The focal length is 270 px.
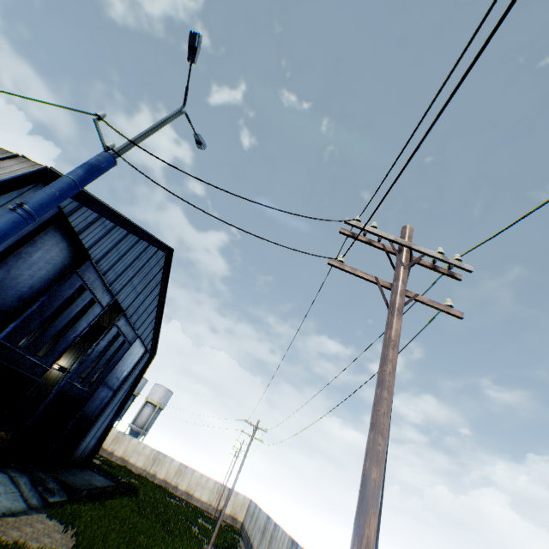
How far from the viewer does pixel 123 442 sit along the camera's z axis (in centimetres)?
4275

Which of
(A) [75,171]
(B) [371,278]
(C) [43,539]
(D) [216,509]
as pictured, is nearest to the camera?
(A) [75,171]

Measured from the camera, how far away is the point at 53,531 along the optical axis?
1341 centimetres

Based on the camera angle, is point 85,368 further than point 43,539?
Yes

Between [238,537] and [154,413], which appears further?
[154,413]

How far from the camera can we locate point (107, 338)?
67.1 ft

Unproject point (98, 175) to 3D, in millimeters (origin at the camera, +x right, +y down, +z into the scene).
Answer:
(-2492, -1401, 3881)

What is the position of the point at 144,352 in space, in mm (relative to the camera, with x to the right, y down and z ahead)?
(-13034, 7872, 27531)

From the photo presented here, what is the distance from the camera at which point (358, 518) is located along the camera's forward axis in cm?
267

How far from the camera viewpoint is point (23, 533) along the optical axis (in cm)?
1202

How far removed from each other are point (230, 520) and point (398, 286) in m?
50.4

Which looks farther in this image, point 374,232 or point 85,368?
point 85,368

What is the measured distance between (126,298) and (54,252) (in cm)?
751

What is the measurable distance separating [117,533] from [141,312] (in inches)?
570

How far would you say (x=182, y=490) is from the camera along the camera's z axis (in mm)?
40594

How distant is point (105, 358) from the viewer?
2119 centimetres

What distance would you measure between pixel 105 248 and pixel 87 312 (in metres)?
4.28

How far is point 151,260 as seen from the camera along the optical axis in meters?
22.1

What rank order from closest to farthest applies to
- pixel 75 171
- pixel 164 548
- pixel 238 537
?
1. pixel 75 171
2. pixel 164 548
3. pixel 238 537

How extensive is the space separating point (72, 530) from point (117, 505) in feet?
24.6

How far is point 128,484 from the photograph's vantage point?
101 feet

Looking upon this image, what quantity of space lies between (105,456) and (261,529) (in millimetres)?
30185

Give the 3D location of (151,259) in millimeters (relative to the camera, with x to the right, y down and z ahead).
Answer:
(-9894, -1207, 22062)
